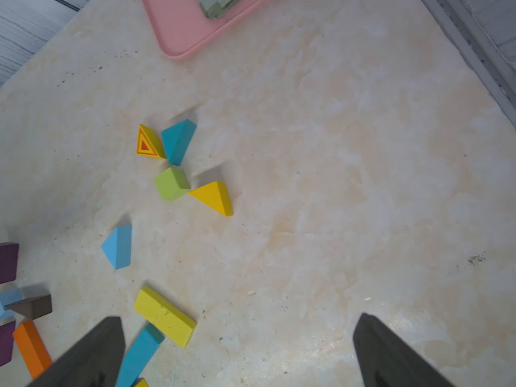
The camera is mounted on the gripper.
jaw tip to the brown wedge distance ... 433 millimetres.
